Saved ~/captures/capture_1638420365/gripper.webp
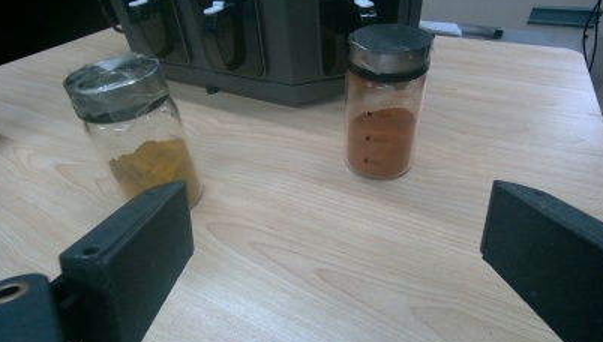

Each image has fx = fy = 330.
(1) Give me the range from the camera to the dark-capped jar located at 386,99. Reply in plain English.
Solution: About 216 millimeters.
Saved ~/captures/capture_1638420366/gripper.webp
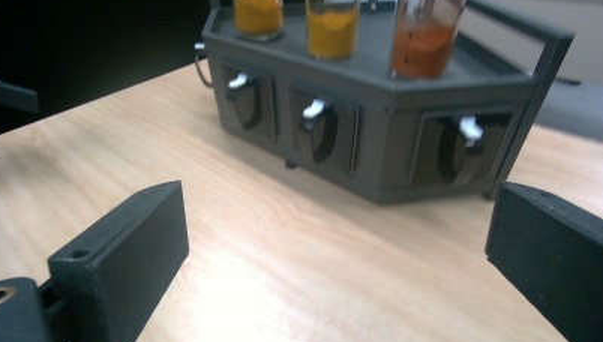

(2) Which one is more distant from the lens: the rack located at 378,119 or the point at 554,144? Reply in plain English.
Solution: The point at 554,144 is deeper.
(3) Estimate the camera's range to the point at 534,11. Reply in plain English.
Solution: Roughly 1343 millimeters from the viewpoint.
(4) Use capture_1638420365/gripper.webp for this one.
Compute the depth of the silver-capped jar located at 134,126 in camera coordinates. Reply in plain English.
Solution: Depth: 198 millimeters.
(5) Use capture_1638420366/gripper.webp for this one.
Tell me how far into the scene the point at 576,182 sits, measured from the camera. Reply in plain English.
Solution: The depth is 368 millimeters.
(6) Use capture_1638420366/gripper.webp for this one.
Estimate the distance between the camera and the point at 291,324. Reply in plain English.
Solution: 254 millimeters, roughly.
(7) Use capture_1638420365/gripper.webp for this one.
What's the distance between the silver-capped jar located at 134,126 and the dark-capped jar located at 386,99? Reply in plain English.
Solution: About 160 millimeters, straight-line.
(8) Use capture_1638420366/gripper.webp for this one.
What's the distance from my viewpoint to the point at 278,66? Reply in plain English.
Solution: It's roughly 342 millimeters from the lens.
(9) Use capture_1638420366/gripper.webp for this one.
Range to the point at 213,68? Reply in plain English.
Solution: It's roughly 424 millimeters from the lens.
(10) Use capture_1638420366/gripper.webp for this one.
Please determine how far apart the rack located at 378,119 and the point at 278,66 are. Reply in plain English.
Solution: My estimate is 126 millimeters.
